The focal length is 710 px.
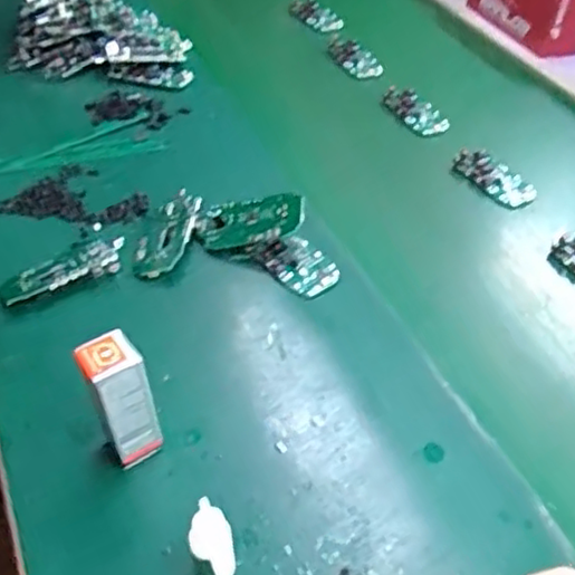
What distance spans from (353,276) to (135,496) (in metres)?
0.244

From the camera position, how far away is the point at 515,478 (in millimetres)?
462

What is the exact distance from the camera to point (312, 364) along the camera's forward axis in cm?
52.9

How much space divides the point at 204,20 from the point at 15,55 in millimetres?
257

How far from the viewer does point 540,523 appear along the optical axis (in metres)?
0.438

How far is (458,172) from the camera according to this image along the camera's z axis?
0.726 metres

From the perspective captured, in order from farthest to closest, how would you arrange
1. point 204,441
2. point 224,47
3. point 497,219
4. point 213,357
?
point 224,47 → point 497,219 → point 213,357 → point 204,441

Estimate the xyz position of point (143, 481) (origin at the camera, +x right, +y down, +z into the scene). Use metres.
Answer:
(-0.092, 0.125, 0.470)

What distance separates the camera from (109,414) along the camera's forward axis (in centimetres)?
42.9

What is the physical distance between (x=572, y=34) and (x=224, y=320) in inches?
25.81

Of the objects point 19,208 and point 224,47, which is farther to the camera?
point 224,47

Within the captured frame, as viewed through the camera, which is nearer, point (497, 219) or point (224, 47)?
point (497, 219)

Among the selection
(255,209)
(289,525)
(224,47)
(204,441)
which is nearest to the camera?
(289,525)

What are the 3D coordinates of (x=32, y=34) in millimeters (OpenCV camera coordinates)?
(-296, -297, 860)

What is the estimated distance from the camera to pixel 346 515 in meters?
0.444

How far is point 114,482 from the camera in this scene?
473 mm

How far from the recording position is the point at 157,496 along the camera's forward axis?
1.508 ft

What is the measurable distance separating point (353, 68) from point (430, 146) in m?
0.182

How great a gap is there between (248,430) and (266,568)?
9.6 cm

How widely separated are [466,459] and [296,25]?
706 mm

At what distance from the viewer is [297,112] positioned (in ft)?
2.574

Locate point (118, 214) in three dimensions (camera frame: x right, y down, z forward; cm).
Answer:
(-15.0, -6.6, 65.7)

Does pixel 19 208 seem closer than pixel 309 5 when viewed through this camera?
Yes
